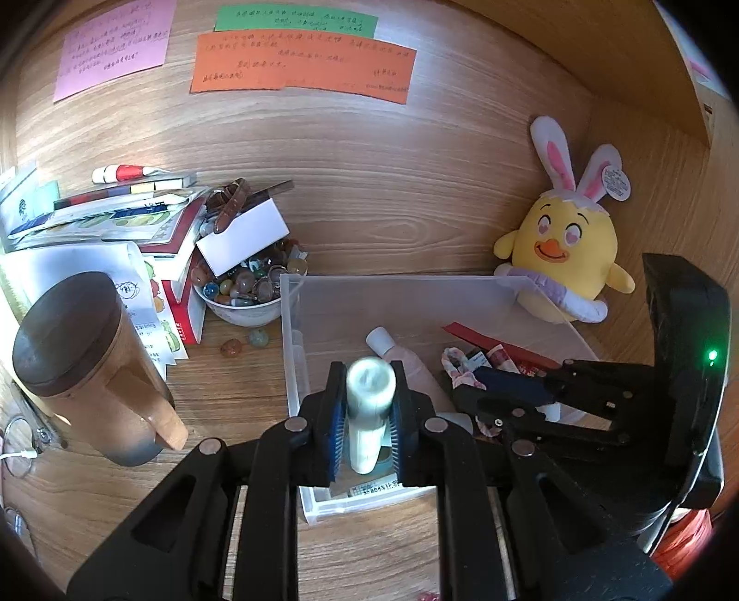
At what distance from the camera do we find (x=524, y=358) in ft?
0.686

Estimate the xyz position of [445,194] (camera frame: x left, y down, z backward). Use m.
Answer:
(-0.092, -0.128, -0.323)

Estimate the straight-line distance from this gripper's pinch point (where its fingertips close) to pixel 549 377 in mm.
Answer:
116

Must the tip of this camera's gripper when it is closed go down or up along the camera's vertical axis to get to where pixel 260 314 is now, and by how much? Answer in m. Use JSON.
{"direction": "up", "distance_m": 0.023}

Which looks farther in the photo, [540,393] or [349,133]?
[349,133]

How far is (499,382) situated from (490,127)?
0.290m

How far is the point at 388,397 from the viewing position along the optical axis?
0.322ft

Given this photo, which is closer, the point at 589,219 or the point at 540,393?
the point at 540,393

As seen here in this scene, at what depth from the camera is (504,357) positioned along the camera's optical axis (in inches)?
7.97

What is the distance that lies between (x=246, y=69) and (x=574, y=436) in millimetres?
341

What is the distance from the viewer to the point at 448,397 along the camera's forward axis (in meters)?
0.210

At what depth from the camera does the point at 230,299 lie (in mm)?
214

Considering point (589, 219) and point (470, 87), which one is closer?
point (470, 87)

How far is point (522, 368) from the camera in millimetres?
206

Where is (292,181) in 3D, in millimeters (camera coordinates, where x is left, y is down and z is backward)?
(77, -118, -260)

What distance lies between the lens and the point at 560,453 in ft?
0.303

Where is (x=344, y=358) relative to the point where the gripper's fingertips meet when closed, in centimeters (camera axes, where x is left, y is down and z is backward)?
(2.2, 1.7, -11.9)

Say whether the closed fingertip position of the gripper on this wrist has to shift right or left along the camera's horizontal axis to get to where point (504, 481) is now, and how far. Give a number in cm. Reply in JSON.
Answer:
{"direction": "right", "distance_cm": 3.6}

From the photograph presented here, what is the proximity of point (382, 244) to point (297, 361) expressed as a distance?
182 mm

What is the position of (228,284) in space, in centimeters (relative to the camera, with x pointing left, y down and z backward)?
(11.6, -1.3, -21.5)

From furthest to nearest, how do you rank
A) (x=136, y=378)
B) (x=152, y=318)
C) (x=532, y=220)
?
1. (x=532, y=220)
2. (x=152, y=318)
3. (x=136, y=378)

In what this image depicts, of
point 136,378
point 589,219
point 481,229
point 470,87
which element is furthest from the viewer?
point 481,229

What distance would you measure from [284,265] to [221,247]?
6.3 cm

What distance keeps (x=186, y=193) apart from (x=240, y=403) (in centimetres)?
16.4

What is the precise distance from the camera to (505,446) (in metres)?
0.069

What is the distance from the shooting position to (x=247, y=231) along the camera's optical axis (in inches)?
8.03

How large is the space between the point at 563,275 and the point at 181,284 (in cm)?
39.2
